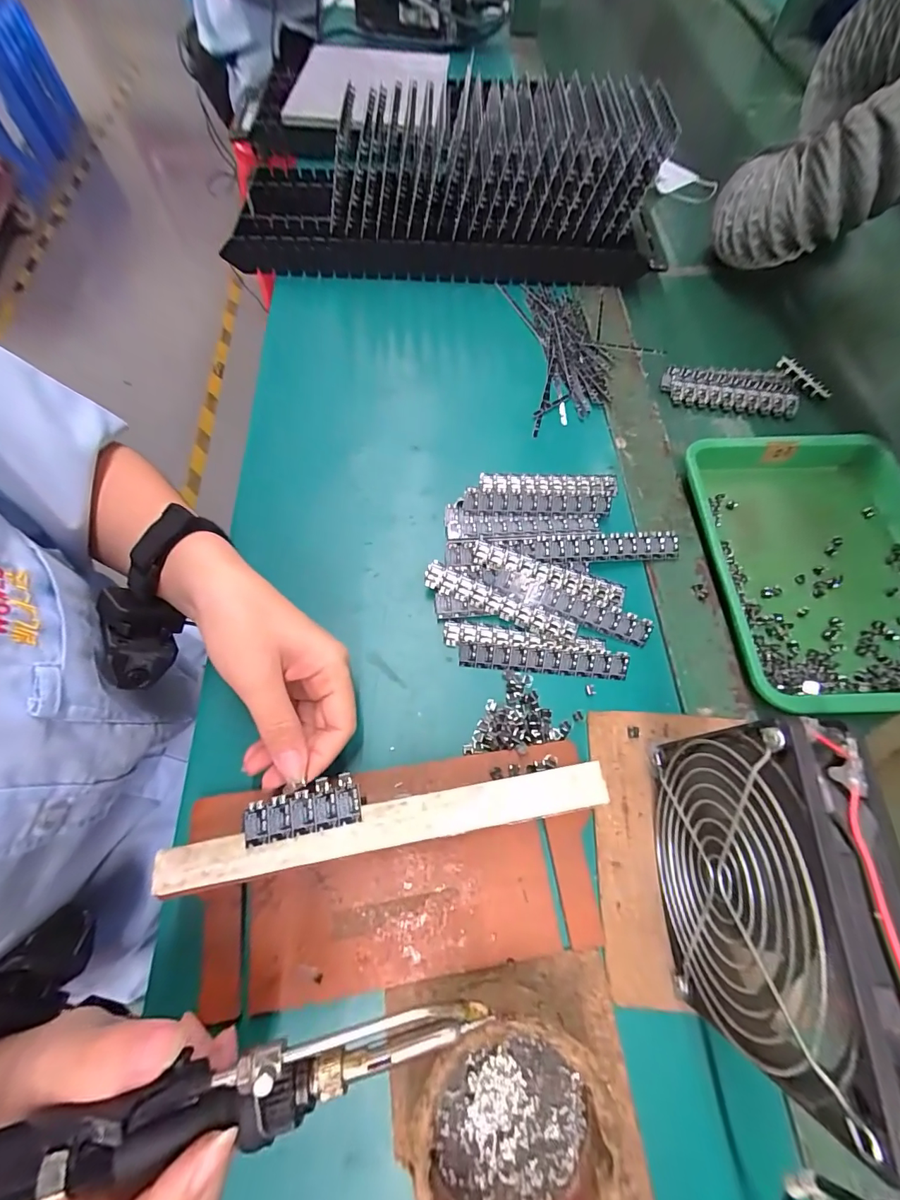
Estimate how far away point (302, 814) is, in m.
0.209
